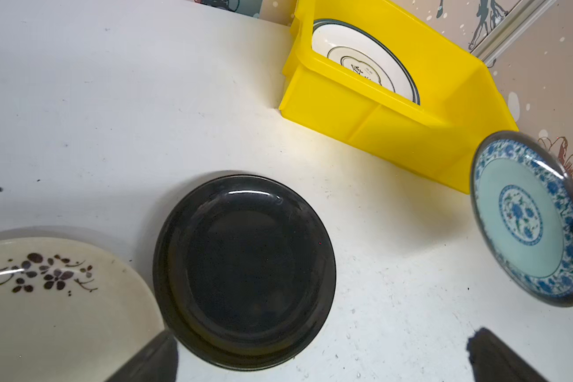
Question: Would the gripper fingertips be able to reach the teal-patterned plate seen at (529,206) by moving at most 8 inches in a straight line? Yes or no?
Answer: No

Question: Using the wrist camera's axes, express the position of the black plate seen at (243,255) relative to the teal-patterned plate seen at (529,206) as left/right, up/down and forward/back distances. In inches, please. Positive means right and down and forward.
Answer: (-10.7, 1.4, -1.3)

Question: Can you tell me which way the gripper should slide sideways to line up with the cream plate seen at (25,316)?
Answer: left

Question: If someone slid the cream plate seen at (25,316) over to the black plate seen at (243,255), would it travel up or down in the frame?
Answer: up

